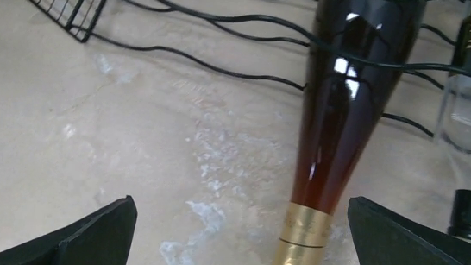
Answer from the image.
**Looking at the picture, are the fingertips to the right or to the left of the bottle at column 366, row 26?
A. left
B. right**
A

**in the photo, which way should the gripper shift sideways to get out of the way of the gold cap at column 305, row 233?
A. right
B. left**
B

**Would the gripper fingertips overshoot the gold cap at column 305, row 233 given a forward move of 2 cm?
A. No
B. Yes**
A

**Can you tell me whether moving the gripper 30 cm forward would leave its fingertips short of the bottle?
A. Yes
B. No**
B

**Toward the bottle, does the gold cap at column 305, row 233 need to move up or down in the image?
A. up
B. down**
A

